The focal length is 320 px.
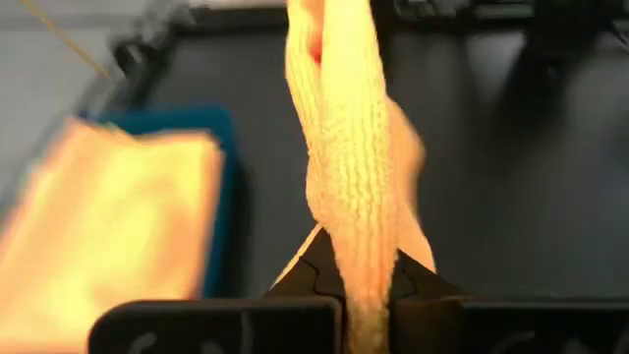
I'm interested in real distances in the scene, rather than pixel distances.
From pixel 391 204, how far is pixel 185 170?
9.02 inches

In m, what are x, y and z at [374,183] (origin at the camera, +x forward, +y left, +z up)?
(0.075, -0.014, -0.001)

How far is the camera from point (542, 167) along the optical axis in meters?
0.331

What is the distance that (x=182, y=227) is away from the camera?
24.1 centimetres

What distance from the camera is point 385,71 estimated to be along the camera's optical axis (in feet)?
1.393

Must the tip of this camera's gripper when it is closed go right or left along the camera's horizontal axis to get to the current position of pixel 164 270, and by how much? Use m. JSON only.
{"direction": "left", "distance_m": 0.117}

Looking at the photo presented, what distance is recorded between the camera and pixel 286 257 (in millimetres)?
283

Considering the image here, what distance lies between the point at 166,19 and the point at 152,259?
0.441m

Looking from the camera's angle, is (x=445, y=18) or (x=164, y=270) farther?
(x=445, y=18)

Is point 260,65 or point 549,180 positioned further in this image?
point 260,65

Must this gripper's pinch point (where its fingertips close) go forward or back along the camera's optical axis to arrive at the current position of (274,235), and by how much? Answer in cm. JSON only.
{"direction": "forward", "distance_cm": 18.6}

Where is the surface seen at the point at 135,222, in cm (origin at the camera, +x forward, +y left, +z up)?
(23.8, 13.7, -3.2)

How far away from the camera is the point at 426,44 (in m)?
0.455

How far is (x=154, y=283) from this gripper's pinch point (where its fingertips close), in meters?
0.170

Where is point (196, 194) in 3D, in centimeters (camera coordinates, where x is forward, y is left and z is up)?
(25.6, 9.7, -1.1)

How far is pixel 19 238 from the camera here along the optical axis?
0.722ft

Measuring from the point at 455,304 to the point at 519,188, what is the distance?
33.6cm

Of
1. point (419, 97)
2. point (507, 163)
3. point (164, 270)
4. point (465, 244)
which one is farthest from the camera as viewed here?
point (419, 97)

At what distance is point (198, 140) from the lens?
0.921 ft

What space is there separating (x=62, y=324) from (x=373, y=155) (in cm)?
23.3

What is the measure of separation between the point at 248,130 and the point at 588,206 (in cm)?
35.8

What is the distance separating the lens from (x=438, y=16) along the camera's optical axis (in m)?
0.494

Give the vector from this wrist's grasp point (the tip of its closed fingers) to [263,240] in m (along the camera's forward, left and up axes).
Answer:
(0.183, 0.059, -0.036)

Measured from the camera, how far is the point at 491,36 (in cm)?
46.4

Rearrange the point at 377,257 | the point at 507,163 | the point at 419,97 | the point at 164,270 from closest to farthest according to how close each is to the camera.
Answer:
the point at 377,257
the point at 164,270
the point at 507,163
the point at 419,97

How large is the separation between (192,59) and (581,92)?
0.514m

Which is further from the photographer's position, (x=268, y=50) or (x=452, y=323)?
(x=268, y=50)
